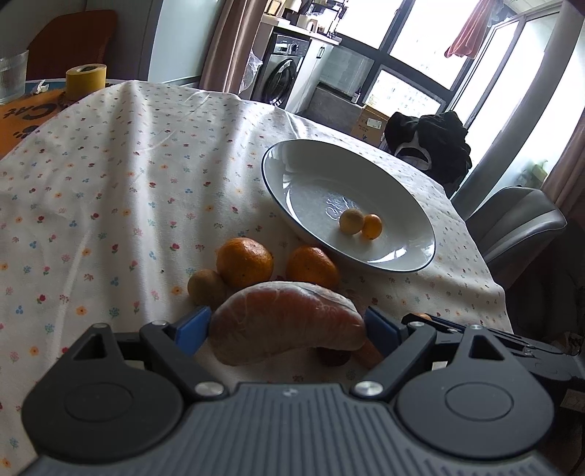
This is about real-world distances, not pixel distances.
- How far does the point at (373, 39) sit from the point at (389, 91)?
- 59.2 cm
- Determine whether the point at (210, 324) is positioned farther from the camera than the point at (484, 173). Reply YES or NO.
- NO
- Which has the larger depth value, the point at (372, 419) or the point at (389, 91)?
- The point at (389, 91)
